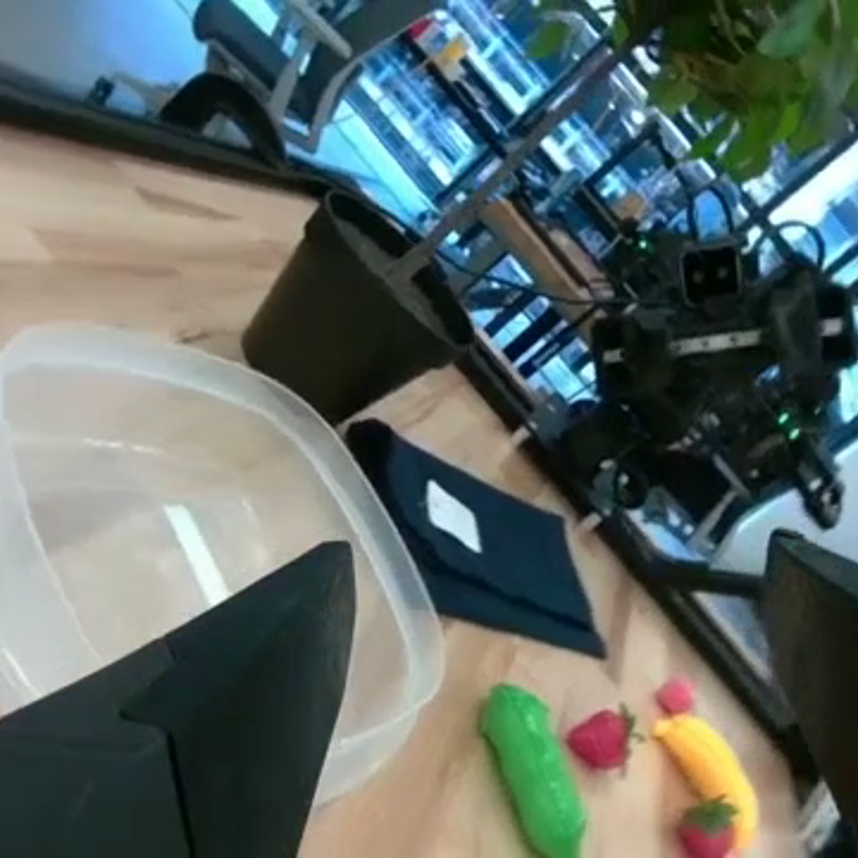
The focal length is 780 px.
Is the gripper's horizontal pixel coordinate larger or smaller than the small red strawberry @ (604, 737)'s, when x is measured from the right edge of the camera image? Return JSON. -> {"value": "larger"}
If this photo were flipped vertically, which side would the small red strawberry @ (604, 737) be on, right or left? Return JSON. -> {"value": "right"}
